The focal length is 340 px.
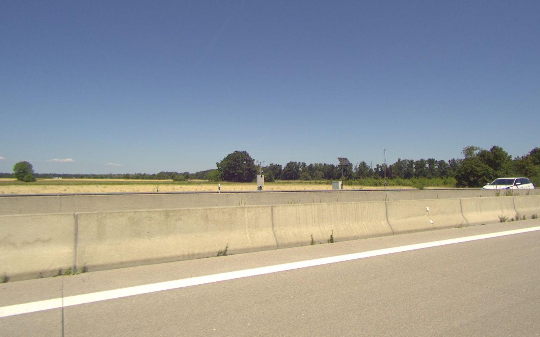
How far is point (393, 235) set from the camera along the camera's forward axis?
8.23m

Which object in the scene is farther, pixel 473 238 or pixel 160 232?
pixel 473 238

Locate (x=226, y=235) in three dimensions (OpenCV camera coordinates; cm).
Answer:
(-82, 119, 626)

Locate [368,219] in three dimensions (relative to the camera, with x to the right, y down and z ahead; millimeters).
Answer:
(2433, 1220, 8361)

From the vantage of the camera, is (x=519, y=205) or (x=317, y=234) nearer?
(x=317, y=234)

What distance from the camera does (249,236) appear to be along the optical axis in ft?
21.2

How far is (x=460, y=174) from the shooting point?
69.1 metres

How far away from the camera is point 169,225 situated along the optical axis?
18.7 ft

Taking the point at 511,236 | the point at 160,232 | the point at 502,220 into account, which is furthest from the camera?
the point at 502,220

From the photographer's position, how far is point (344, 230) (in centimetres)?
776

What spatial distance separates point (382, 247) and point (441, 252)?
105 cm

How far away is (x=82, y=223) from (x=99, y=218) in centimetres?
25

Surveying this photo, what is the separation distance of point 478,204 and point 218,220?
942 centimetres

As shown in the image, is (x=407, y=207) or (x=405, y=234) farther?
(x=407, y=207)

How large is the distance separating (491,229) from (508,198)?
4245 millimetres

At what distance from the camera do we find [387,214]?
8786 mm

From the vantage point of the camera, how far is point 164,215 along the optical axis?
225 inches

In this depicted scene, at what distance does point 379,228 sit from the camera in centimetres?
835

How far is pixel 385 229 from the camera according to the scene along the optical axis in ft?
27.6

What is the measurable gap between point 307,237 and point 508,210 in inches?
365

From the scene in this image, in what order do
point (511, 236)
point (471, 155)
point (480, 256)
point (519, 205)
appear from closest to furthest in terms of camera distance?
point (480, 256) → point (511, 236) → point (519, 205) → point (471, 155)

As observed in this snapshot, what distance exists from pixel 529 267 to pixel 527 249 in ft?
6.01

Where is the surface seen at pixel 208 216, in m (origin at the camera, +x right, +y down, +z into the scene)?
(-1.12, 0.84, 6.09)
